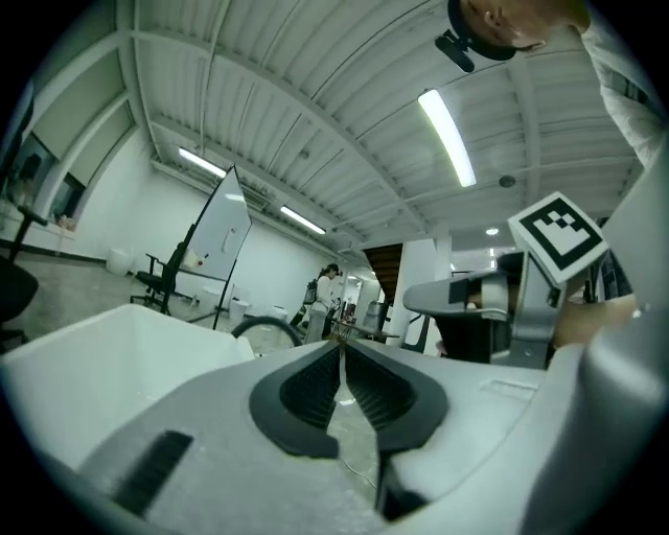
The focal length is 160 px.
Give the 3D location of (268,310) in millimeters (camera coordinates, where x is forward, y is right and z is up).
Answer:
(3900, -1897, -1224)

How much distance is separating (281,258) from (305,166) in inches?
102.25

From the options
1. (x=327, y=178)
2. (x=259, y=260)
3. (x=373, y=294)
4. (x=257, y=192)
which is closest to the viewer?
(x=327, y=178)

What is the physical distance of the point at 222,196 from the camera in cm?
103.2

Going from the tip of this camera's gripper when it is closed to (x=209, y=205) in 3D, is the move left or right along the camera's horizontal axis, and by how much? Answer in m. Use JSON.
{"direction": "left", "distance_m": 0.935}

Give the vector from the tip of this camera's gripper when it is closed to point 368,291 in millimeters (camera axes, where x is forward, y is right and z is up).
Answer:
(4963, 940, -801)

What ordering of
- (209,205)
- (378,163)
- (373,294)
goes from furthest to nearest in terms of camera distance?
(373,294)
(378,163)
(209,205)

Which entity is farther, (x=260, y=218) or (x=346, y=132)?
(x=260, y=218)

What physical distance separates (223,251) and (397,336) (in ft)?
8.083

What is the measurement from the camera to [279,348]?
2.380 m

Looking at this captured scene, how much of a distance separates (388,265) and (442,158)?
3.068 meters

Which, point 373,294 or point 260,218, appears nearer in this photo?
point 260,218

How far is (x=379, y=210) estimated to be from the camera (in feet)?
8.687

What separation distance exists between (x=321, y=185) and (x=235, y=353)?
281.2 cm

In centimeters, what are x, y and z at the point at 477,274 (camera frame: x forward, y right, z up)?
(10.8, 11.6, -0.8)

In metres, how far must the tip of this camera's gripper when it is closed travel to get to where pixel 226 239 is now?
1.784

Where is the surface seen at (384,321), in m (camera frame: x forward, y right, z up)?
(3.936, 1.173, -1.485)

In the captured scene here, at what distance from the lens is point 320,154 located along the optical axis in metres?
2.046

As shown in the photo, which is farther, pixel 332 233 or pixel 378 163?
pixel 332 233

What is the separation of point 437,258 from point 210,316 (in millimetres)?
3425

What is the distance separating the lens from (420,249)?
326.4cm

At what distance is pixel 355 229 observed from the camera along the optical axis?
391.3 cm

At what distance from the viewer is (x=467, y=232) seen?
7.843ft

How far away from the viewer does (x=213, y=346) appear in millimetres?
611

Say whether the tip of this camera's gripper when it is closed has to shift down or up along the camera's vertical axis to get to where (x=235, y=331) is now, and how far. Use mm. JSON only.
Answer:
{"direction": "down", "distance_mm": 121}

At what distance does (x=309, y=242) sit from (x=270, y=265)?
1285 mm

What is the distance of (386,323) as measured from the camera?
3.990 m
